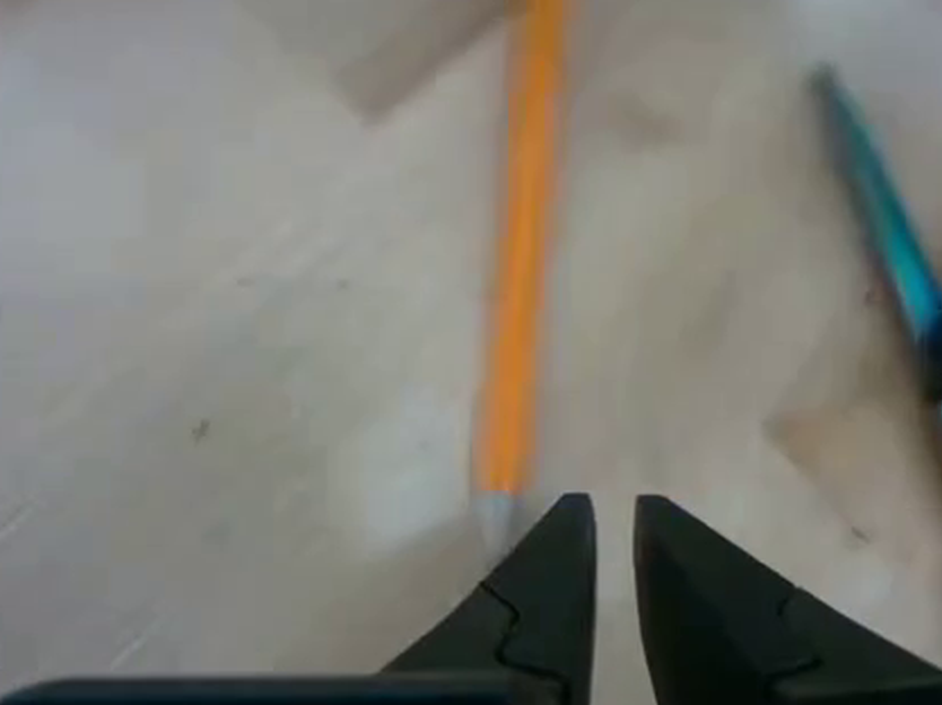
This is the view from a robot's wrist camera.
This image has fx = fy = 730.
**Question:** To aim straight at the orange pencil @ (520, 254), how far up or down in the tool frame should the gripper travel?
[A] 3.5 cm up
[B] 3.5 cm down
**Answer:** A

**Question:** does the tool need to go right to center on the orange pencil @ (520, 254)
[A] No
[B] Yes
**Answer:** A

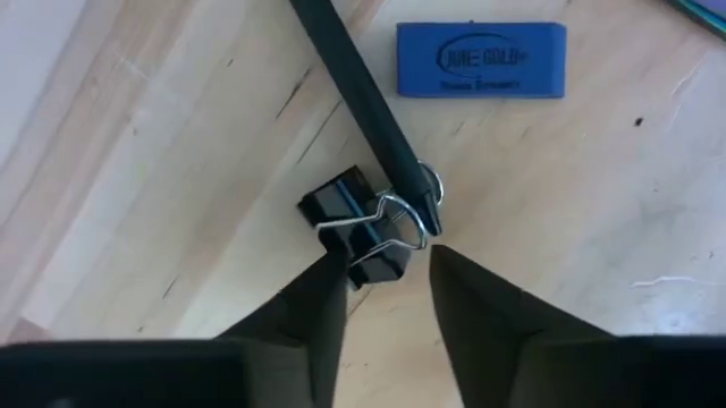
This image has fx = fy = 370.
**Question:** To aim straight at the pen, how far up or down in the tool frame should the gripper travel?
[A] 5.2 cm up
[B] 5.2 cm down
**Answer:** A

**Question:** does the tool need to go right to center on the black binder clip
[A] No
[B] Yes
**Answer:** A

